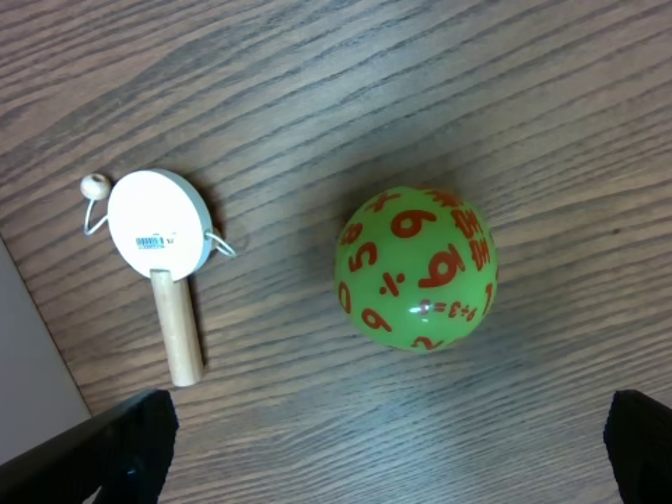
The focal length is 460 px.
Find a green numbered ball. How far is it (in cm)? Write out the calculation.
Pixel: (417, 252)
Opposite edges: (412, 350), (420, 189)
Span in pixels = √((420 − 412)² + (350 − 189)²) = 161 px
Physical span ≈ 5.8 cm
Depth = focal length × physical span / span in pixels = 460 × 5.8 / 161 = 16.6 cm
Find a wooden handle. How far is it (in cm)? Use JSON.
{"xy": [171, 291], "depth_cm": 20.6}
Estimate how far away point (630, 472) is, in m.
0.09
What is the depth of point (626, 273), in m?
0.22
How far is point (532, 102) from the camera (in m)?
0.20
